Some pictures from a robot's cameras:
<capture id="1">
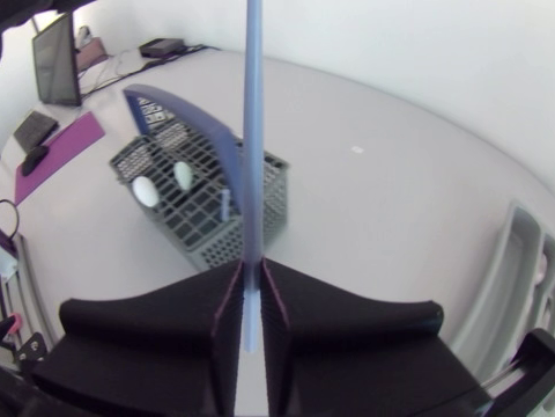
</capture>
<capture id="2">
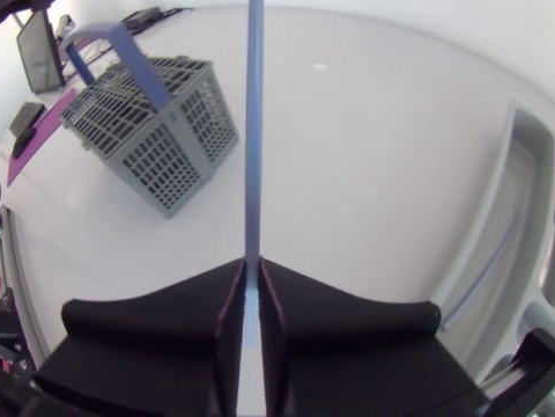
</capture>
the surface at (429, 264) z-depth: 8.6 in.
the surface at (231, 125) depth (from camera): 12.3 in.
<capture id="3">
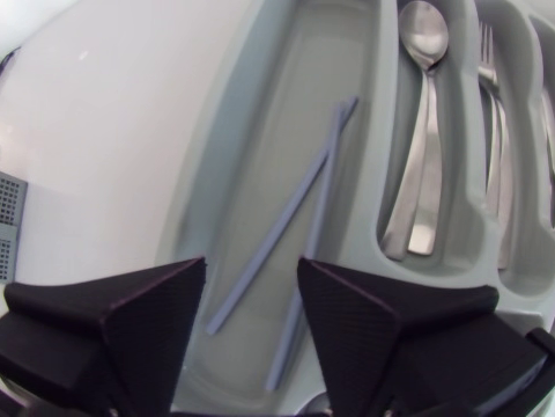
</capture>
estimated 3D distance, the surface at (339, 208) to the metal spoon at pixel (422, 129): 2.9 in.
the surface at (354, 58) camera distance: 6.6 in.
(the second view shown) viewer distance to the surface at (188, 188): 11.6 in.
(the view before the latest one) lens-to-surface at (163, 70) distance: 10.0 in.
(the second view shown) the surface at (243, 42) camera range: 19.5 in.
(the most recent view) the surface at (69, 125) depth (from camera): 8.8 in.
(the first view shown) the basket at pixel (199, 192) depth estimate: 10.8 in.
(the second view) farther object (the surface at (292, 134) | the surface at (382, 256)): The surface at (292, 134).
